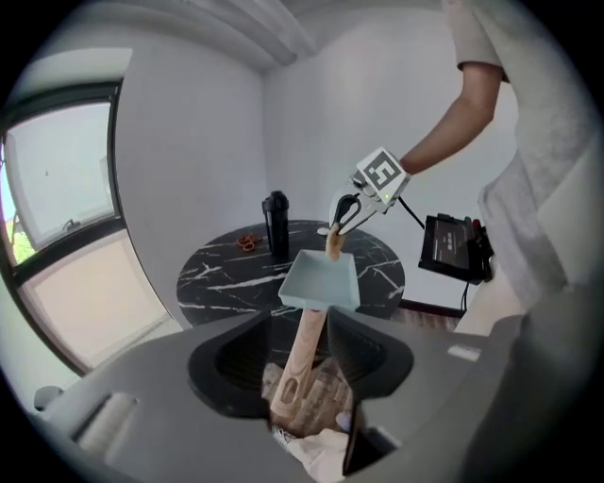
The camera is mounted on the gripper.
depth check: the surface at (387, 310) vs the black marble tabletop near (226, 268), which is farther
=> the black marble tabletop near (226, 268)
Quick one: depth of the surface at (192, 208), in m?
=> 0.705m
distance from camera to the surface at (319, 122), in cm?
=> 80.4cm
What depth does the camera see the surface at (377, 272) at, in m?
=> 0.385m
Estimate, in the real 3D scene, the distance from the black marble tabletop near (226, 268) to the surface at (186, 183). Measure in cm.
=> 61.4cm
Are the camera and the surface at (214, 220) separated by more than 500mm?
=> yep
